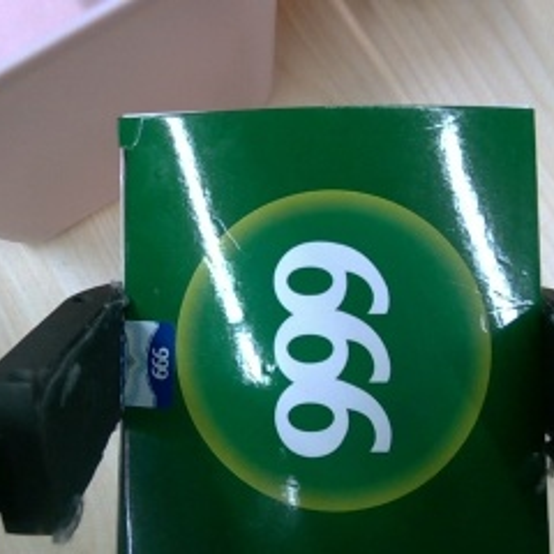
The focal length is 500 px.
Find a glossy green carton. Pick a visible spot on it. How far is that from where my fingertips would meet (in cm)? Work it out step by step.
Where the fingertips would meet: pixel (315, 315), depth ≈ 11.2 cm
Glossy green carton: pixel (333, 225), depth ≈ 8.4 cm
Forward = object depth − fingertip depth = 8.4 − 11.2 = -2.8 cm
Right of the fingertips ≈ 0.1 cm
Down from the fingertips ≈ -1.7 cm
Distance = √(forward² + right² + down²) = √((-2.8)² + 0.1² + (-1.7)²) = 3.3 cm
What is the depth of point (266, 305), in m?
0.08
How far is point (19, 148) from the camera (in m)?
0.15
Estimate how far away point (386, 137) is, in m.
0.08
